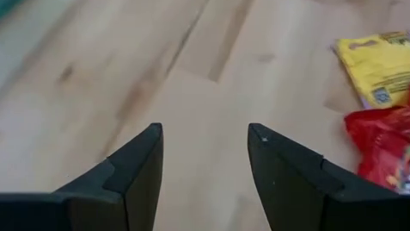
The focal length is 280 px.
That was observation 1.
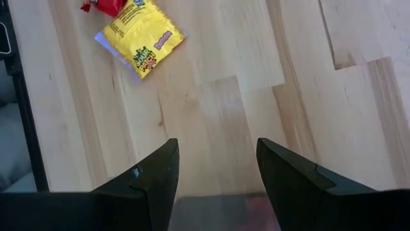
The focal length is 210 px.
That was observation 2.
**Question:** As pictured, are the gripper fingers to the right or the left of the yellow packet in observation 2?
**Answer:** Right.

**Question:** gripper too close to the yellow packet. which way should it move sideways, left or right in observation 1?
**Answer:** Left.

